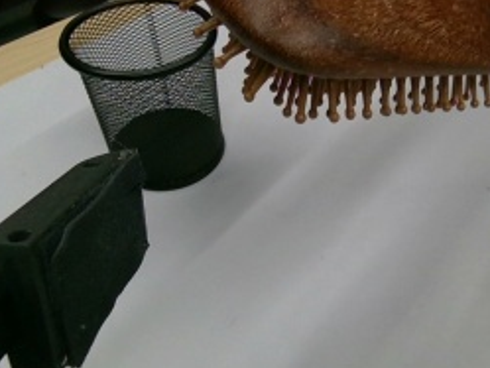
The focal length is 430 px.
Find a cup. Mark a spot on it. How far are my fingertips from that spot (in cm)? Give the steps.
Where the fingertips would meet: at (333, 199), depth ≈ 11.4 cm
Cup: at (148, 83), depth ≈ 23.1 cm
Ahead = object depth - fingertip depth = 23.1 - 11.4 = 11.7 cm
Right of the fingertips ≈ -9.0 cm
Down from the fingertips ≈ -5.5 cm
Straight-line distance = √(ahead² + right² + down²) = √(11.7² + (-9.0)² + (-5.5)²) = 15.8 cm
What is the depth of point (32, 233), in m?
0.064
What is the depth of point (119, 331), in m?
0.231
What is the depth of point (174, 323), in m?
0.235
